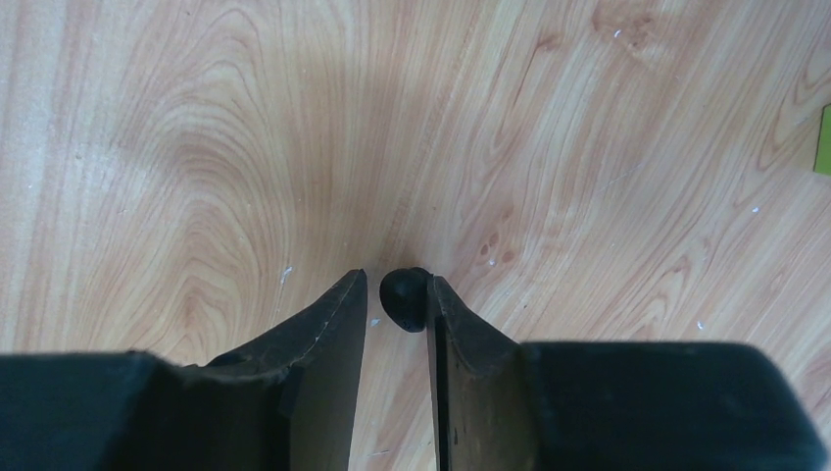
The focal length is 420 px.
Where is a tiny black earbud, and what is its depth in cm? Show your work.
Position in the image: (402, 293)
Opposite edges: (400, 325), (407, 269)
Span in the image = sqrt((407 - 400)^2 + (325 - 269)^2) = 56 px
Real span ≈ 2.2 cm
Depth = focal length * real span / span in the image = 420 * 2.2 / 56 = 16.5 cm
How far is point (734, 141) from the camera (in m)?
0.176
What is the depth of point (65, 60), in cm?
10.7
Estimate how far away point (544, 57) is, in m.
0.140
